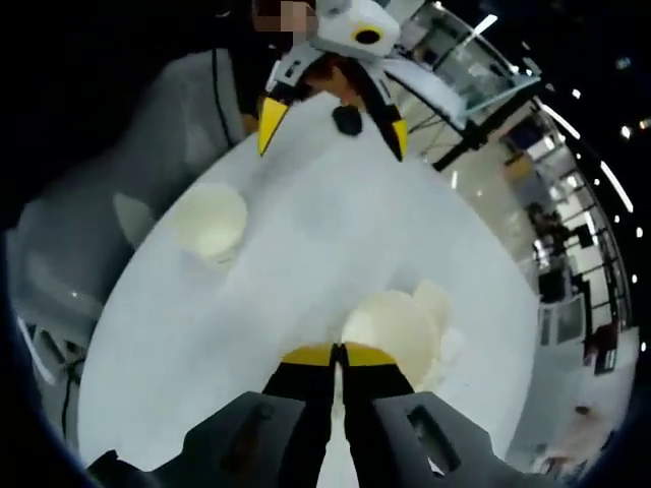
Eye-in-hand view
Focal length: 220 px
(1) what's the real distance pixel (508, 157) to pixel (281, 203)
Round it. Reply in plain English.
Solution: Between pixel (508, 157) and pixel (281, 203), the distance is 576 centimeters.
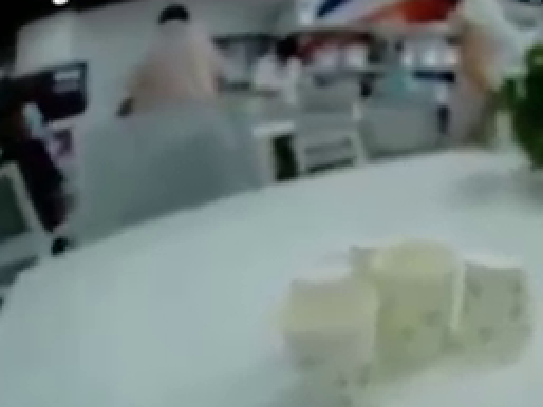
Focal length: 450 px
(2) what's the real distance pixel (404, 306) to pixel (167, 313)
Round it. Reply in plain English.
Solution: Between pixel (404, 306) and pixel (167, 313), the distance is 34 centimeters.
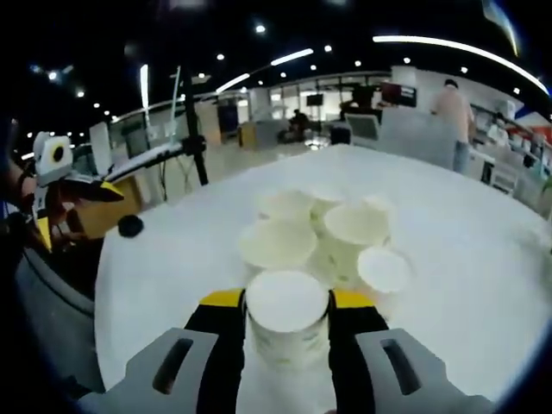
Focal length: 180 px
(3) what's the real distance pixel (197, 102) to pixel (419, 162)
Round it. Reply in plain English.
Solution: Between pixel (197, 102) and pixel (419, 162), the distance is 593 centimeters.
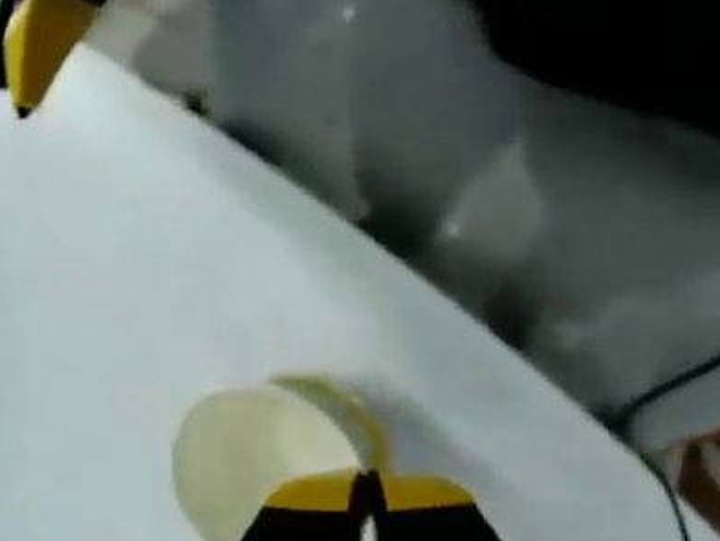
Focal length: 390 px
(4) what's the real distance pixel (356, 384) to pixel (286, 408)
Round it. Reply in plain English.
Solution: Between pixel (356, 384) and pixel (286, 408), the distance is 12 centimeters.
